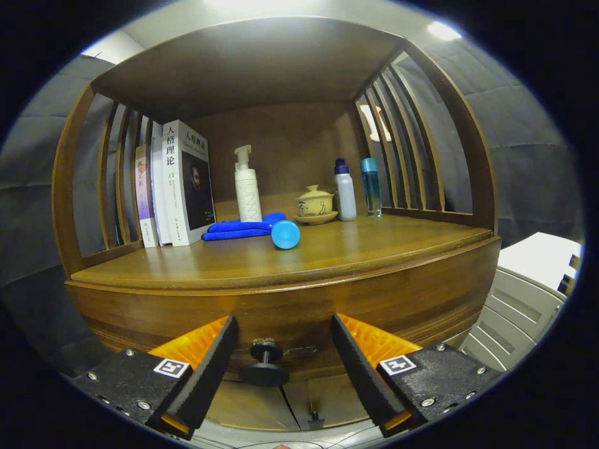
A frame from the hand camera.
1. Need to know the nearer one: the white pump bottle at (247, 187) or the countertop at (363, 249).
the countertop
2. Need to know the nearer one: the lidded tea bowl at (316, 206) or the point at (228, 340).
the point at (228, 340)
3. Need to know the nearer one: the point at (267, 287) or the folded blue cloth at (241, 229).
the point at (267, 287)
